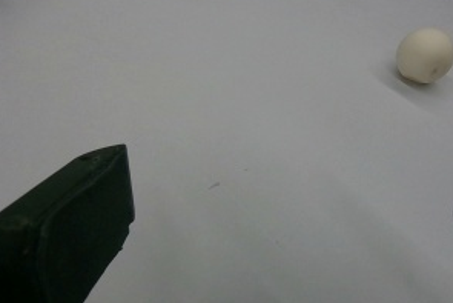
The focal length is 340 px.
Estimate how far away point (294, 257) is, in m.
0.147
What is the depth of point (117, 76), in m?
0.210
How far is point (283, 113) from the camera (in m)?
0.209
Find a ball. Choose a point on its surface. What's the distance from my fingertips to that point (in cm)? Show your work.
Where the fingertips would meet: pixel (291, 155), depth ≈ 11.2 cm
Ball: pixel (424, 54), depth ≈ 23.3 cm
Ahead = object depth - fingertip depth = 23.3 - 11.2 = 12.1 cm
Right of the fingertips ≈ 10.3 cm
Down from the fingertips ≈ -6.4 cm
Straight-line distance = sqrt(ahead^2 + right^2 + down^2) = sqrt(12.1^2 + 10.3^2 + (-6.4)^2) = 17.1 cm
